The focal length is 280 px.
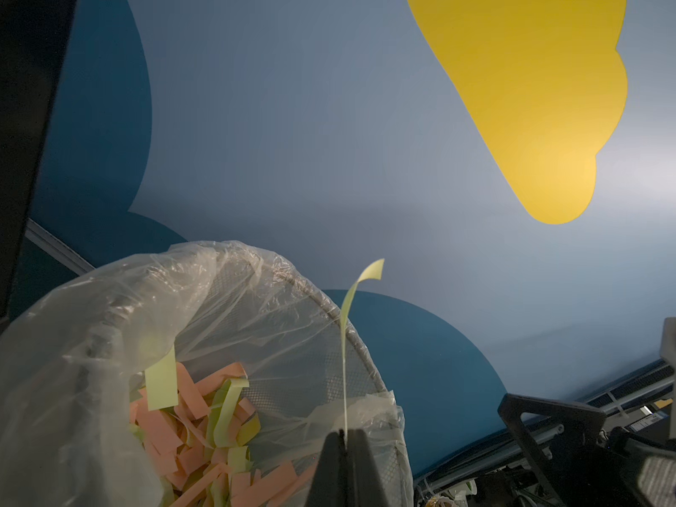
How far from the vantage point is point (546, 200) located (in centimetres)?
37.3

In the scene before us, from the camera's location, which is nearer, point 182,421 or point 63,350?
point 63,350

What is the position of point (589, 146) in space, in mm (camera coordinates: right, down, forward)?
(314, -124, 345)

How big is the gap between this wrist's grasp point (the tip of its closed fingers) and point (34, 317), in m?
0.141

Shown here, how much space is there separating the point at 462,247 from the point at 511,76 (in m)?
0.201

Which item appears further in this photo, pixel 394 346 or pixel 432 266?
pixel 394 346

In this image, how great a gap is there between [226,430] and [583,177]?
20.45 inches

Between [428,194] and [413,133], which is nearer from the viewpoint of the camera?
[413,133]

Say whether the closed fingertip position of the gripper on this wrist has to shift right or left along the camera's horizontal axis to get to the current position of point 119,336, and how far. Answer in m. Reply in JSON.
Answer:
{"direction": "left", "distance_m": 0.100}

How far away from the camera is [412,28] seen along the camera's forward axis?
31.7cm

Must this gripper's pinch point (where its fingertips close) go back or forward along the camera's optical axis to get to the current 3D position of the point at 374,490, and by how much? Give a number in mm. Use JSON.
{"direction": "back", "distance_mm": 25}

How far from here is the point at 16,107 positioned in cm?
10.4

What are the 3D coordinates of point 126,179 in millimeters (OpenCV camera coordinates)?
(-303, -99, 431)

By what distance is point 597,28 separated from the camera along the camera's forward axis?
0.301 meters

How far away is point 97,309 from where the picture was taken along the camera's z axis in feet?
0.423

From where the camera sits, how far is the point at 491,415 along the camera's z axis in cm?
53.9

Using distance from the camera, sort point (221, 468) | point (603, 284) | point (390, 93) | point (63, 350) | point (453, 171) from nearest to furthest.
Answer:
point (63, 350)
point (221, 468)
point (390, 93)
point (453, 171)
point (603, 284)

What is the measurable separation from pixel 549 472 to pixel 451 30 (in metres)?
0.391

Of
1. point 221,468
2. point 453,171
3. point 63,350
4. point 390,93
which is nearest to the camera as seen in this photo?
point 63,350

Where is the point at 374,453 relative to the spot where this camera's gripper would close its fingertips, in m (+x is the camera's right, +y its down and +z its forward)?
(0.026, 0.103, 0.137)

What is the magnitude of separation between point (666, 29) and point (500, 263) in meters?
0.283

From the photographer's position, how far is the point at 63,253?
0.407 meters

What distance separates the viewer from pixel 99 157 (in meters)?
0.423

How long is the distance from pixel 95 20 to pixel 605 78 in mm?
588

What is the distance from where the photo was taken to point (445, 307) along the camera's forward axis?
451 mm

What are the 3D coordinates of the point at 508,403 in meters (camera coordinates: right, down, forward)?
(0.124, 0.102, 0.194)

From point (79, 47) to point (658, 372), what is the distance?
3.093 ft
